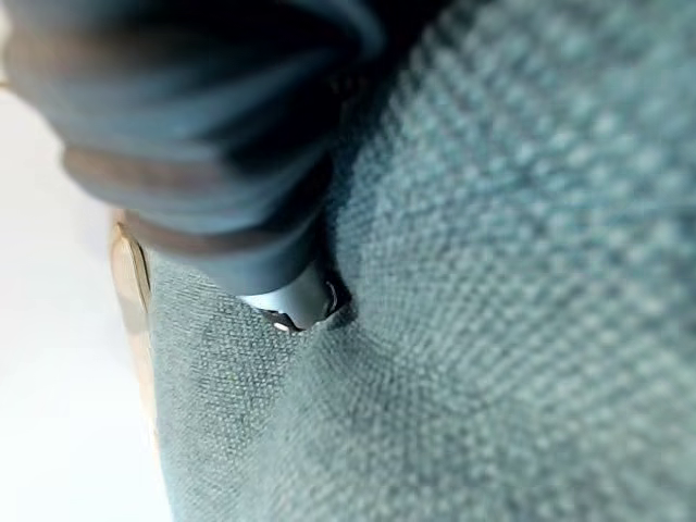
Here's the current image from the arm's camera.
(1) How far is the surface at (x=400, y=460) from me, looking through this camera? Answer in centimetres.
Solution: Roughly 6.8 cm.
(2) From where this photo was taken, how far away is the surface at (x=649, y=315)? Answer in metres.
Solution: Roughly 0.044 m.
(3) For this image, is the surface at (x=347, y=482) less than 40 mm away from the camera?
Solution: Nope.
